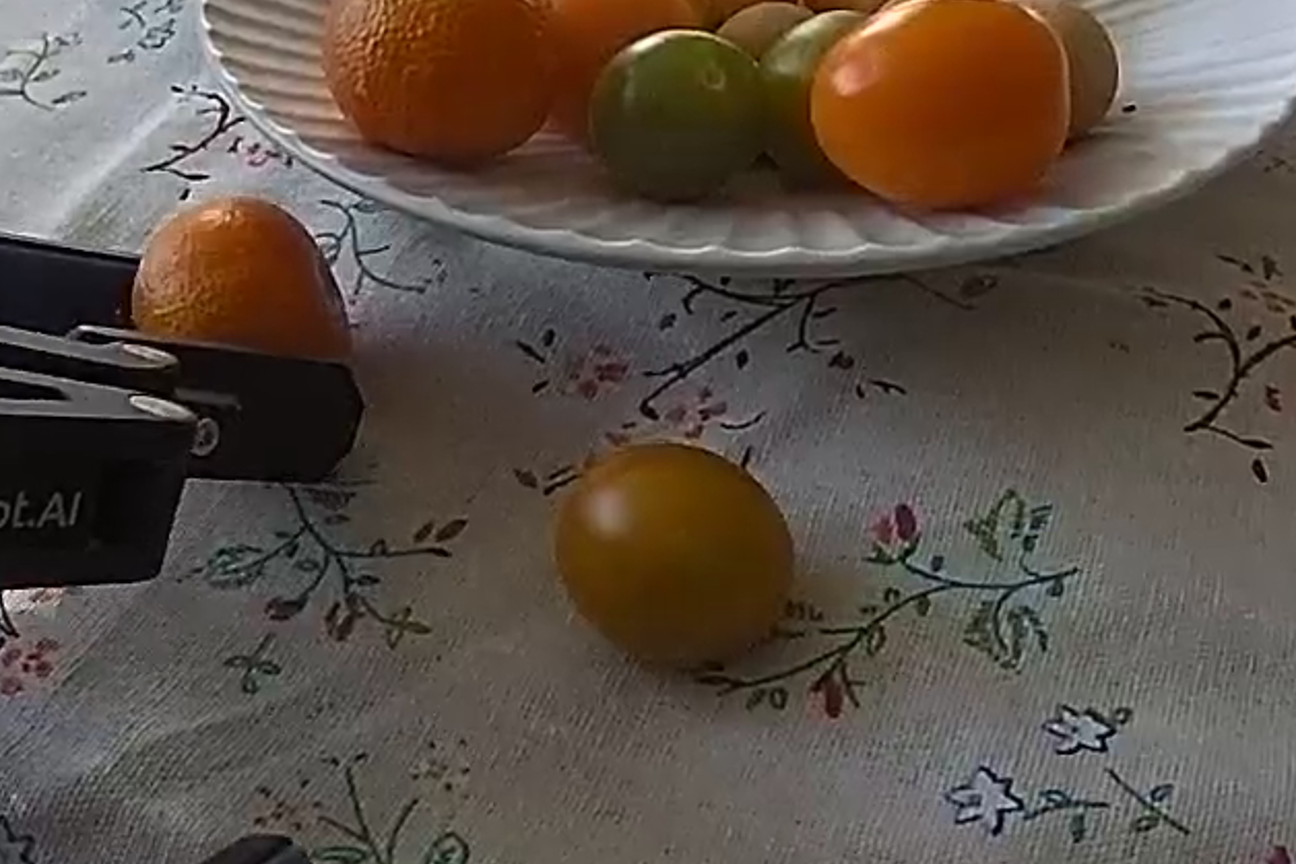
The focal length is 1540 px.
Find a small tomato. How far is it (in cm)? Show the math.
Position in the image: (675, 551)
Opposite edges: (554, 556), (793, 556)
Apparent size = 793 − 554 = 239 px
Actual size ≈ 3.1 cm
Depth = focal length × actual size / apparent size = 1540 × 3.1 / 239 = 20.0 cm
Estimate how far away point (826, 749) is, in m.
0.191
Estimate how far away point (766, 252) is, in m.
0.201
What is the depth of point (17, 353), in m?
0.154
